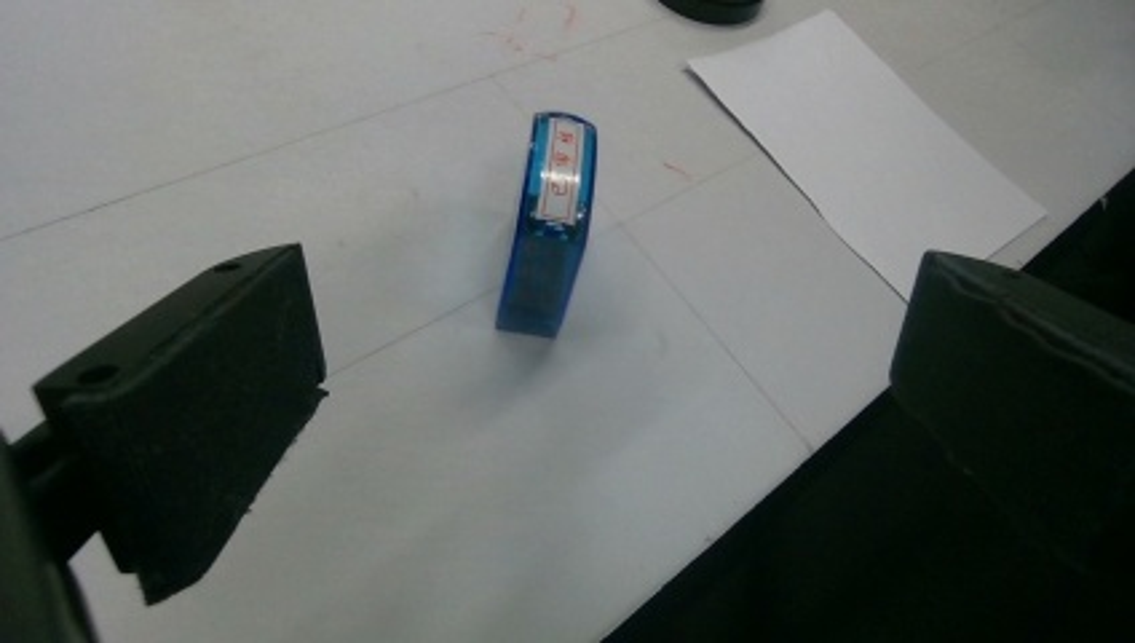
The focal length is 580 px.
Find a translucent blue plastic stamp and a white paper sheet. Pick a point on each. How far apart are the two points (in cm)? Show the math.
Translucent blue plastic stamp: pixel (552, 218), depth ≈ 15.2 cm
White paper sheet: pixel (908, 194), depth ≈ 26.4 cm
Offset across the image ≈ 16.3 cm
Depth offset = 26.4 − 15.2 = 11.2 cm
Distance = √(offset across the image² + depth offset²) = √(16.3² + 11.2²) = 19.8 cm
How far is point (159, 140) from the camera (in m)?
0.205
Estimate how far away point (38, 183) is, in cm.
18.8
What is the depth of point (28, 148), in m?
0.193
